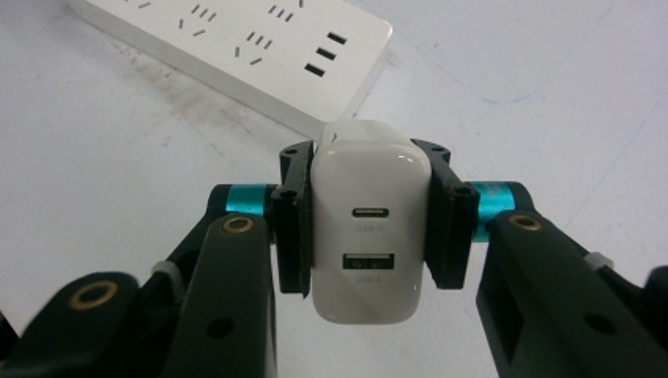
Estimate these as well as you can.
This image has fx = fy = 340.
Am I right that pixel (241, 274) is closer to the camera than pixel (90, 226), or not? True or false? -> True
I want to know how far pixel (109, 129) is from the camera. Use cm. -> 21.9
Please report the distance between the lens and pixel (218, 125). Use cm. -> 22.4
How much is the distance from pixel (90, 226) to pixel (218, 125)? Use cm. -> 9.6
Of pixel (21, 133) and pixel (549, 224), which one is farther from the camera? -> pixel (21, 133)
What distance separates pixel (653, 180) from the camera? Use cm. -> 22.7
